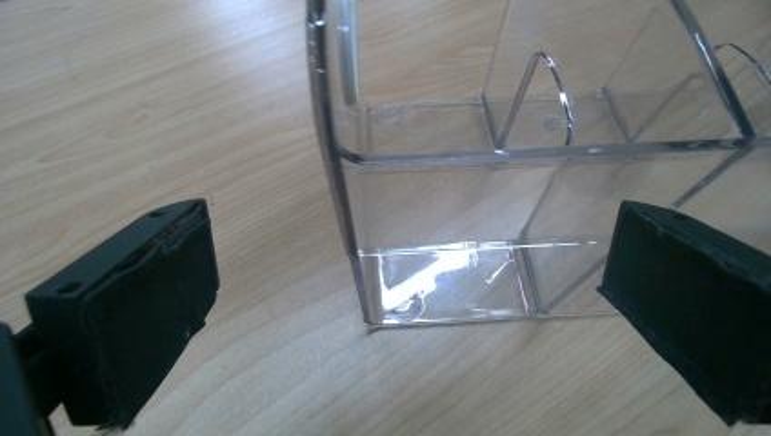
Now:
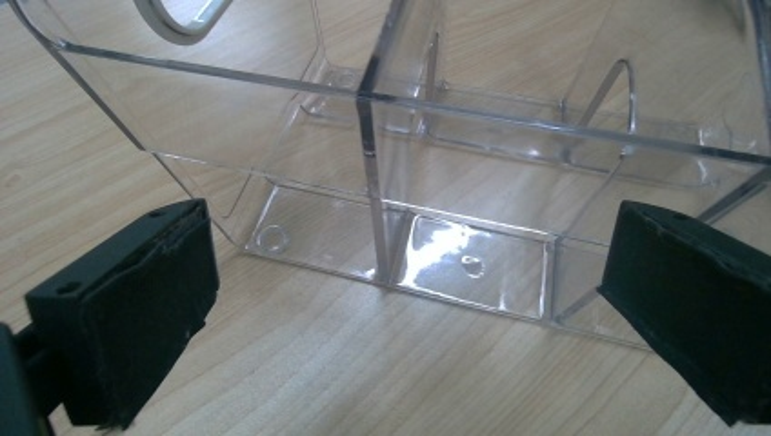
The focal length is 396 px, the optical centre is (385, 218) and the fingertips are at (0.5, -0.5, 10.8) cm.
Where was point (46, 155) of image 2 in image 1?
[170, 99]
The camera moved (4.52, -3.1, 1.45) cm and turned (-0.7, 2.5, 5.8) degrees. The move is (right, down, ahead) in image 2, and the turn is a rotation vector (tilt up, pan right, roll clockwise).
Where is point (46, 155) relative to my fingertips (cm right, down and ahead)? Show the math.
In image 1: (170, 99)
Lens distortion: small
Without the rotation = (170, 99) rotated by (0.7, -2.5, -5.8) degrees = (135, 114)
Parallax in x = 135 - 46 = 89 px
Pixels from centre = 135 - 385 = -250 px
Depth = (focal length * move right - pixels from centre * move ahead) / parallax = (396 * 4.52 - (-250) * 1.45) / 89 = (1789.92 - (-362.5)) / 89 = 2152.42 / 89 = 24.2 cm
Right of the camera ~ -21.0 cm
Down from the camera ~ -3.9 cm
Offset = (right, down, depth) - fingertips = (-21.0, -3.9, 24.2) - (0.5, -0.5, 10.8) = (-21.5, -3.4, 13.4) cm
Between the fingers? no
